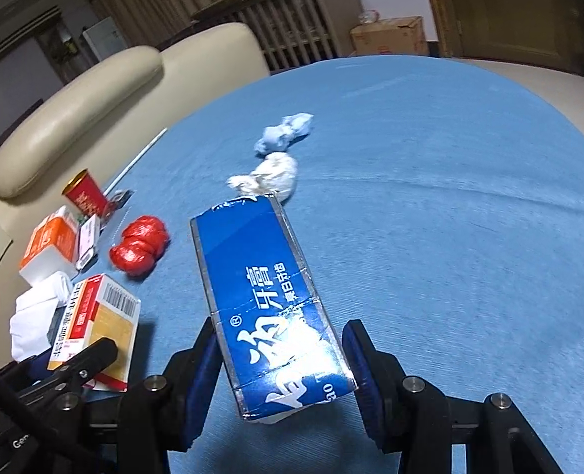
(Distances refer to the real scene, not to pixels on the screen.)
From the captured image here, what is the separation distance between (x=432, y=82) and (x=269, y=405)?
479 millimetres

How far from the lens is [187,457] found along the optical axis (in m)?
0.164

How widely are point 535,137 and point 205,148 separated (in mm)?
485

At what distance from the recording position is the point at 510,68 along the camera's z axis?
1.562 m

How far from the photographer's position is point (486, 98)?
324mm

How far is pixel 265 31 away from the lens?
1.864m

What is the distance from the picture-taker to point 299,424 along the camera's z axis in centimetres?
16.3

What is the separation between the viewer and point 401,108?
36.6 cm

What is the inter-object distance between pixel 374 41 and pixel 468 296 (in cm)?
213.0

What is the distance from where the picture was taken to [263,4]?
1.670m

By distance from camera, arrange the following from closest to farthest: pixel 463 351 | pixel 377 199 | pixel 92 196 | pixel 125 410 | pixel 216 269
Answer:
pixel 125 410 < pixel 216 269 < pixel 463 351 < pixel 377 199 < pixel 92 196

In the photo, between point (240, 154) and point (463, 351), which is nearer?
point (463, 351)

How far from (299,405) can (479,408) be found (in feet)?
0.182

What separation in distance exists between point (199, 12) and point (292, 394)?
8.410ft

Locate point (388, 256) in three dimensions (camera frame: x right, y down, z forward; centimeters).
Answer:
(7.3, 1.5, 22.5)

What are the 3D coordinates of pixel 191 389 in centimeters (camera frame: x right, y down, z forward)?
(-2.8, 4.3, 7.5)

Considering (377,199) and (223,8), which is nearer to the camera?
(377,199)

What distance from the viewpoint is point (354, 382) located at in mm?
89

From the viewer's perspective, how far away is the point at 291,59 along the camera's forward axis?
200.0 centimetres

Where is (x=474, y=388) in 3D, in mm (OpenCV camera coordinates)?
(106, 86, 138)

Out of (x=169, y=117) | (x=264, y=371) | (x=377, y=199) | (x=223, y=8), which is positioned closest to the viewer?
(x=264, y=371)

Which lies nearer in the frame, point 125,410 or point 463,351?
point 125,410

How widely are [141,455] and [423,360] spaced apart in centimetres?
16.3
